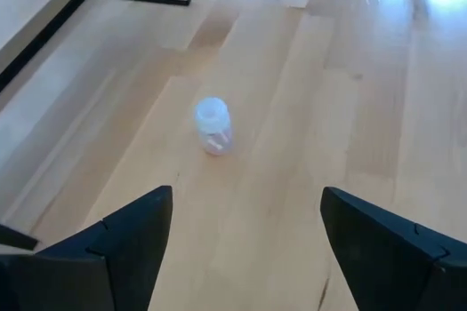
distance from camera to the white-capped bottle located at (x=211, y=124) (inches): 10.7
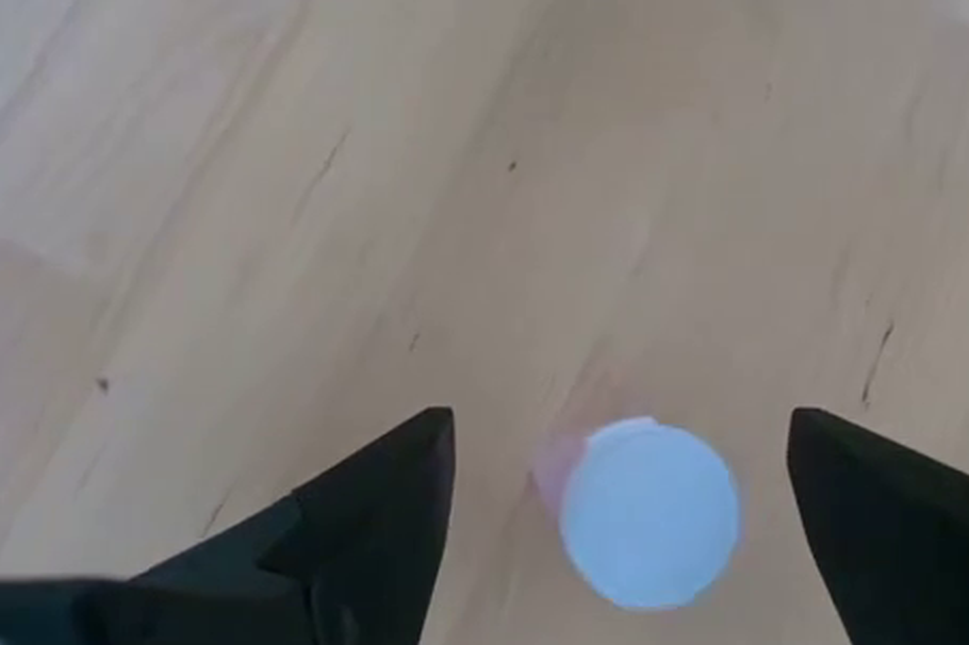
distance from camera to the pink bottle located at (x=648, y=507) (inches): 3.9
